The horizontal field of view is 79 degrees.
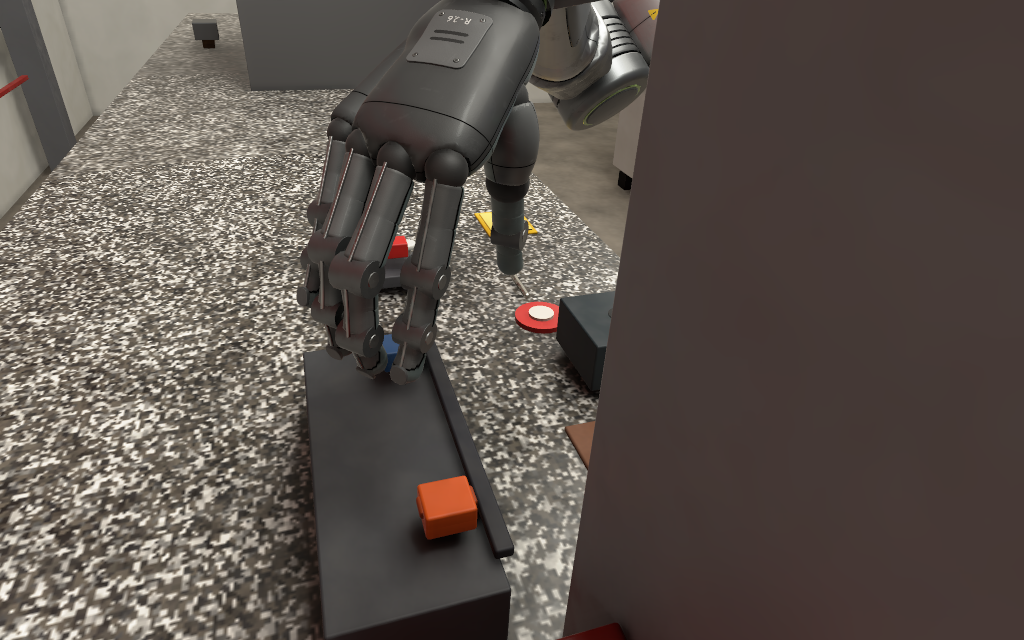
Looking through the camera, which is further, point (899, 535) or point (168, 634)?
point (168, 634)

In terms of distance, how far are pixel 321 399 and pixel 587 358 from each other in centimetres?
23.7

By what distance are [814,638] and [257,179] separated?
3.453 feet

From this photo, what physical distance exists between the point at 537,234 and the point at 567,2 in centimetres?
54.3

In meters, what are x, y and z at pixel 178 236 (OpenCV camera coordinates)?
(-0.444, -0.111, 0.833)

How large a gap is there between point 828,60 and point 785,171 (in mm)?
23

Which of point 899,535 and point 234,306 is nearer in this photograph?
point 899,535

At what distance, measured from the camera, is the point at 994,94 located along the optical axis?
93 mm

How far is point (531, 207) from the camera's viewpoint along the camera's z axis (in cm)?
97.8

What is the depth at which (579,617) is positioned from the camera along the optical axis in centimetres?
30.3

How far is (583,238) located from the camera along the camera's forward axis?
888mm

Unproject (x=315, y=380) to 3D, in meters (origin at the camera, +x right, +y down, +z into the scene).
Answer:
(-0.154, 0.047, 0.490)

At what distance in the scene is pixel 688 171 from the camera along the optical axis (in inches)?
6.70

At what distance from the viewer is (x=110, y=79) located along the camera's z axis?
4.430m

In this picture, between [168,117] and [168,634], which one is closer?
[168,634]

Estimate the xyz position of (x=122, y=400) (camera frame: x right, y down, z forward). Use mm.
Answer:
(-343, 71, 550)

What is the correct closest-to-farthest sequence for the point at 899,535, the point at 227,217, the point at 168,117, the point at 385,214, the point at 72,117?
the point at 899,535
the point at 385,214
the point at 227,217
the point at 168,117
the point at 72,117

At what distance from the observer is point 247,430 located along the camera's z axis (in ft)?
1.722

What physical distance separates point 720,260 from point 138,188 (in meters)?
1.044

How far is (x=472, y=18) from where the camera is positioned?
321 millimetres

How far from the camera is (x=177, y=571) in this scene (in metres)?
0.410

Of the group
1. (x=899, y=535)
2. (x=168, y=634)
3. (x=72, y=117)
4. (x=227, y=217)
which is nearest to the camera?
(x=899, y=535)

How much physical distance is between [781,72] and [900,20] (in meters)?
0.029
